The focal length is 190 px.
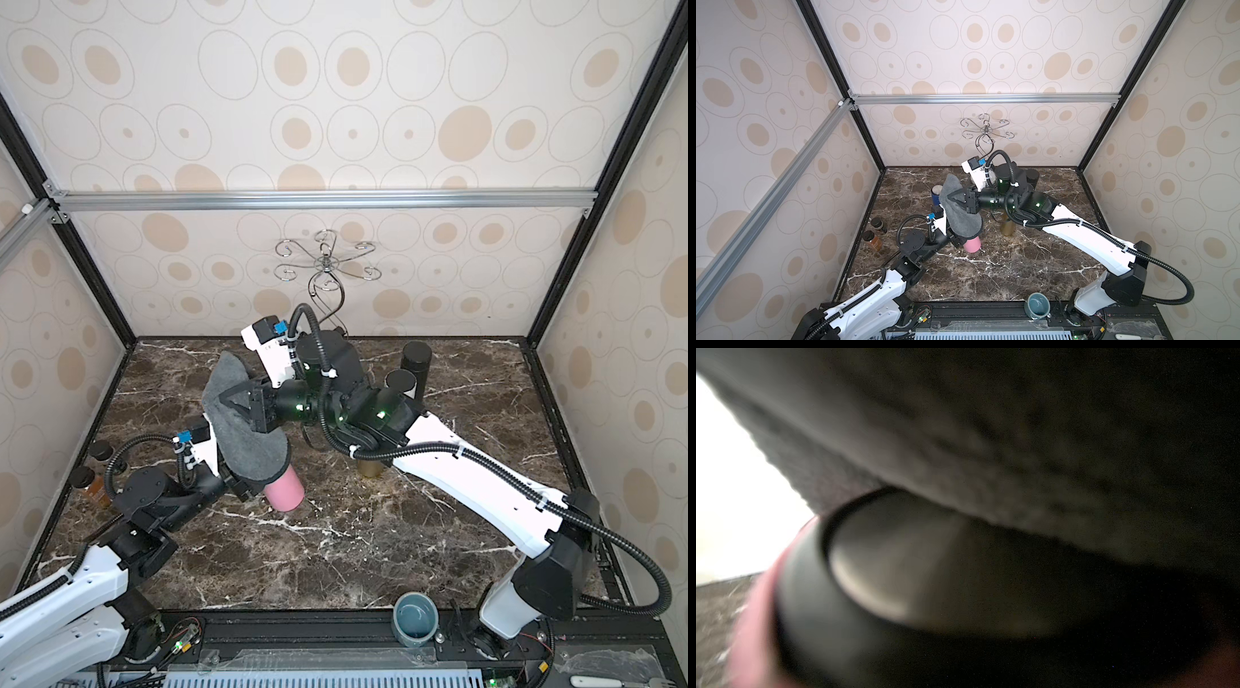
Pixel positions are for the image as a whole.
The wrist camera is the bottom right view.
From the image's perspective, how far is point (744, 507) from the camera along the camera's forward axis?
0.404m

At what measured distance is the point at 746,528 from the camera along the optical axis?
41.8cm

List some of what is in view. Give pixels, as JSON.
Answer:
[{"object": "cloth", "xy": [990, 435]}]

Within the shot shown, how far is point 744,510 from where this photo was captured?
1.334ft
